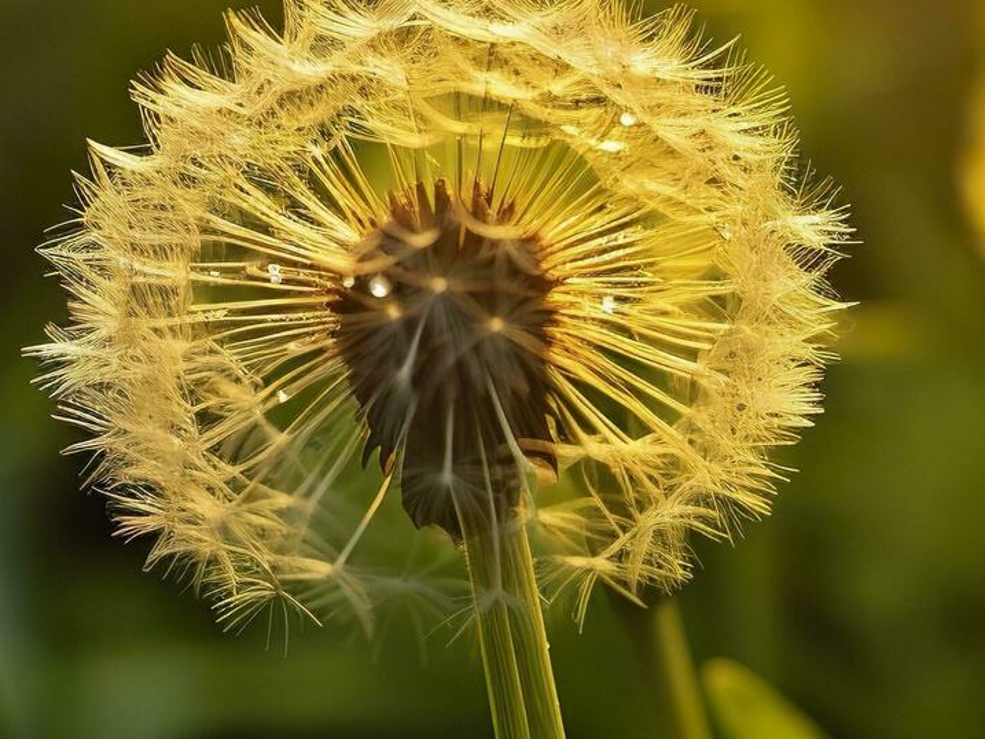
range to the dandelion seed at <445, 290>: 13.0 centimeters
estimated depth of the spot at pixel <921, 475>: 27.5 centimeters
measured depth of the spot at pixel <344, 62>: 13.9 centimeters
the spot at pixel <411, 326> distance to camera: 13.0 centimeters
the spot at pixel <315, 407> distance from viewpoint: 14.2 centimeters
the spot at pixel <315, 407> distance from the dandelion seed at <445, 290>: 1.6 centimeters
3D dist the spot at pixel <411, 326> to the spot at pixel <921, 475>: 14.9 centimeters
